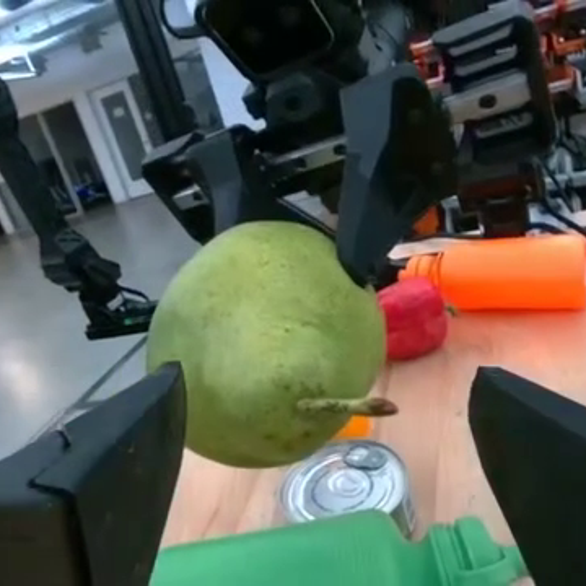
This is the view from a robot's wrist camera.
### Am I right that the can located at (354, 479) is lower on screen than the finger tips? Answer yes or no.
Yes.

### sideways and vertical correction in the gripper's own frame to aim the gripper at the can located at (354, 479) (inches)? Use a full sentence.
To center the can located at (354, 479) on the tool axis, the gripper moves 1.6 in right and 7.0 in down.

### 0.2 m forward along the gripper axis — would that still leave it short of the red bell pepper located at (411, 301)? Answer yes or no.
yes

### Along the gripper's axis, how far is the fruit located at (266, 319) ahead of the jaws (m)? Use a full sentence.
Along where the gripper points, the separation between its tips and the fruit located at (266, 319) is 0.030 m.

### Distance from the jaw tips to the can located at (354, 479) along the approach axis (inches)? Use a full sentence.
The along-axis distance from the fingertips to the can located at (354, 479) works out to 7.2 in.

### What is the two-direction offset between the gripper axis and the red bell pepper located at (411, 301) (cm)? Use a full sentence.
Aligning the claw with the red bell pepper located at (411, 301) in the gripper's frame takes 11.8 cm right and 12.5 cm down.

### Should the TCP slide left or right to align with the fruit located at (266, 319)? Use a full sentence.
To bring the tool in line with the fruit located at (266, 319), nudge it left.

